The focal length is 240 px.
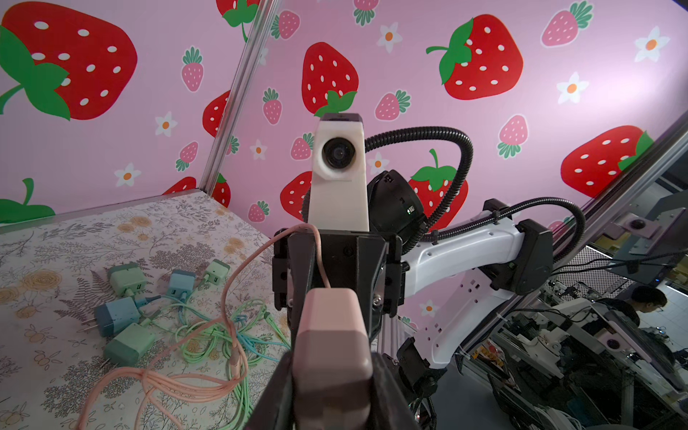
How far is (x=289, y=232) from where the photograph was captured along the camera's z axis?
0.186 metres

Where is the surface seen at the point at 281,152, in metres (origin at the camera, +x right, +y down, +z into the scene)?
(-0.206, -0.187, 0.785)

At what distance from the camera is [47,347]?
294 millimetres

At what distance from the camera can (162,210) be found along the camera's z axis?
61.6 cm

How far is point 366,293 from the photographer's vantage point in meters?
0.144

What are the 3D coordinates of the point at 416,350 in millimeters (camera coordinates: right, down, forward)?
(144, 255, 484)

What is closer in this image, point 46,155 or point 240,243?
point 46,155

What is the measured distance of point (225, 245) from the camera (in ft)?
2.114

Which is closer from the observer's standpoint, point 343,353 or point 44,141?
point 343,353

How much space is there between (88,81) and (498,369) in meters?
1.344

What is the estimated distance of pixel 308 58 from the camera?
707mm

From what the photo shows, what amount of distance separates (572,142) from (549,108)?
98 mm

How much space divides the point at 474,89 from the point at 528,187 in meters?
0.284

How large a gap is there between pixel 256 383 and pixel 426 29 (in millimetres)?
826

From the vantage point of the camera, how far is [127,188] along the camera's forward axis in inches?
22.97

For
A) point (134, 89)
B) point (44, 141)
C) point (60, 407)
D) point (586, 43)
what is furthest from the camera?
point (586, 43)

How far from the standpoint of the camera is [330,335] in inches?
3.41

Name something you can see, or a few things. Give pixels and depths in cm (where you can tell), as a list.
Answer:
- pink cable [228, 284]
- plug [334, 336]: 8.6 cm
